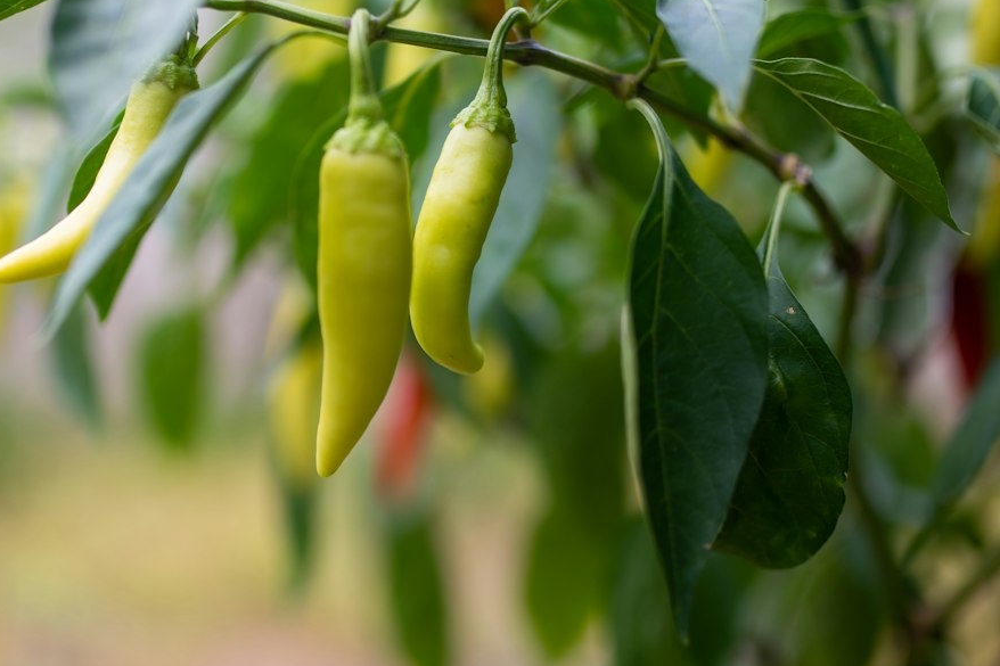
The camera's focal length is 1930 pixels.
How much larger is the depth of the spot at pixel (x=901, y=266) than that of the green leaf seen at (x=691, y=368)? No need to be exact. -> roughly 15 centimeters
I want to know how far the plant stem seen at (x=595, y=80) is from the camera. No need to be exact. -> roughly 46 centimeters
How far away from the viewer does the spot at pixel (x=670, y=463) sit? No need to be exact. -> roughly 43 centimeters
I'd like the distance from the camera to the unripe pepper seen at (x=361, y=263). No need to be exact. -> roughly 40 centimeters
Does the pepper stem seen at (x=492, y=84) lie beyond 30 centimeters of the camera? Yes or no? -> yes
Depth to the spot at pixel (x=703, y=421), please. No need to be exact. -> roughly 43 centimeters
